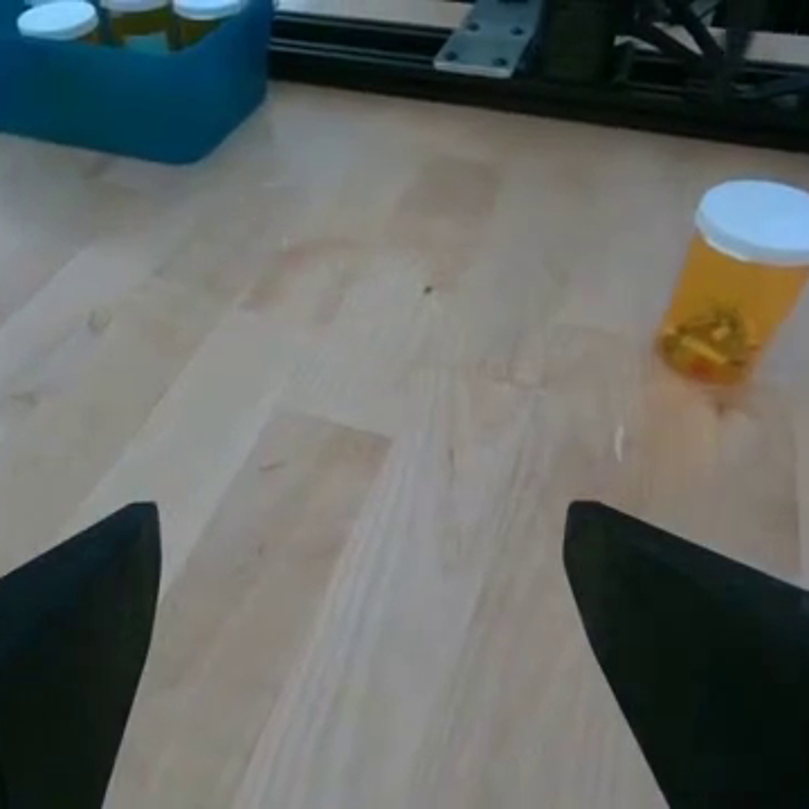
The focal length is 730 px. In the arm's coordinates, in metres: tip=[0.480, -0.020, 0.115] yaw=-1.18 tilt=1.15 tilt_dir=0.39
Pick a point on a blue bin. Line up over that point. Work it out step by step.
Blue bin: pixel (147, 104)
Where the gripper would land: (346, 803)
Error right in the image ≈ -0.095 m
Error up in the image ≈ 0.343 m
Image right, in the arm's axes = (cos(yaw), sin(yaw)) = (cos(-1.18), sin(-1.18)) = (0.381, -0.925)
Image up, in the arm's axes = (-sin(yaw), cos(yaw)) = (0.925, 0.381)
Move = error right * image right + error up * image up = -0.095 * (0.381, -0.925) + 0.343 * (0.925, 0.381) = (0.281, 0.219) m
Goal = tip + move = (0.480, -0.020) + (0.281, 0.219) = (0.761, 0.199) m
Length of the move = sqrt(0.281^2 + 0.219^2) = 0.356 m
Lined up already (within 0.02 m)? 0.356 >= 0.02, so no
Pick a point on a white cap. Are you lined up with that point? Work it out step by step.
White cap: pixel (767, 223)
Where the gripper would land: (346, 803)
Error right in the image ≈ 0.152 m
Error up in the image ≈ 0.160 m
Image right, in the arm's axes = (cos(yaw), sin(yaw)) = (cos(-1.18), sin(-1.18)) = (0.381, -0.925)
Image up, in the arm's axes = (-sin(yaw), cos(yaw)) = (0.925, 0.381)
Move = error right * image right + error up * image up = 0.152 * (0.381, -0.925) + 0.160 * (0.925, 0.381) = (0.206, -0.080) m
Goal = tip + move = (0.480, -0.020) + (0.206, -0.080) = (0.686, -0.100) m
Length of the move = sqrt(0.206^2 + (-0.080)^2) = 0.221 m
Lined up (within 0.02 m)? 0.221 >= 0.02, so no
